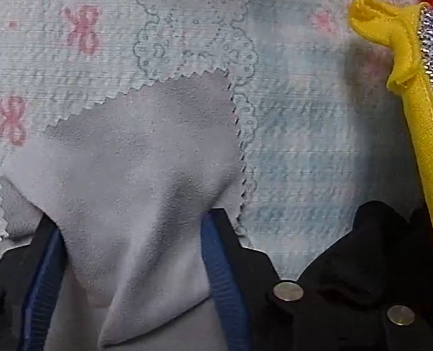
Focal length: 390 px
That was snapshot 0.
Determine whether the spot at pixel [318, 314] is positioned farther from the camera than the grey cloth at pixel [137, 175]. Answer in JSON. {"estimate": false}
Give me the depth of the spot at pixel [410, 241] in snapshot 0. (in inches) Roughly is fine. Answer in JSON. {"estimate_in": 4}
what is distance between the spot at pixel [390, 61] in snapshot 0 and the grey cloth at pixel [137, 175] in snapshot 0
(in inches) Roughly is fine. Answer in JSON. {"estimate_in": 4}
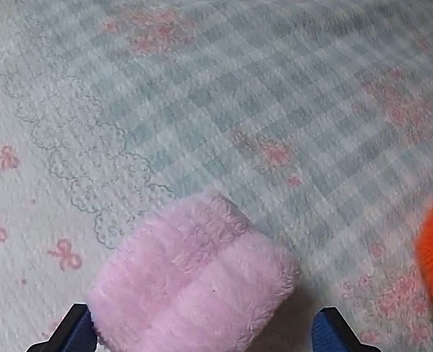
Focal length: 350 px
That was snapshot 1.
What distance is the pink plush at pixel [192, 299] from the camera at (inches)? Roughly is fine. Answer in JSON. {"estimate_in": 4}
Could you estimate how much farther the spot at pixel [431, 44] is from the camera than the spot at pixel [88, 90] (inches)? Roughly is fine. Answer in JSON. {"estimate_in": 2}
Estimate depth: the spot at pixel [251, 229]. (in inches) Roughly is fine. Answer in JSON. {"estimate_in": 4}
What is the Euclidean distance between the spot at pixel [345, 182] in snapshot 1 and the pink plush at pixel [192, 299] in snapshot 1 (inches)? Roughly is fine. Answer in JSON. {"estimate_in": 4}
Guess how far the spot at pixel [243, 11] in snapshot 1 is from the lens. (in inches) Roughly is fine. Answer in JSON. {"estimate_in": 8}
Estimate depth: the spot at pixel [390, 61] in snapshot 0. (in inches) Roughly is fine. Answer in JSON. {"estimate_in": 5}
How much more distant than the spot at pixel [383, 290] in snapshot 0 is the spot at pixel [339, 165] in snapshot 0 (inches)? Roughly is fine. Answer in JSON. {"estimate_in": 1}
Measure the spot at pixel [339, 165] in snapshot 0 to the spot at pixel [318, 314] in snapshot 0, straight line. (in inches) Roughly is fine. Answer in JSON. {"estimate_in": 3}
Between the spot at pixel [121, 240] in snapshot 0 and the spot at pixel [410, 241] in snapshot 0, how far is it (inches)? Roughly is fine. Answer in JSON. {"estimate_in": 4}
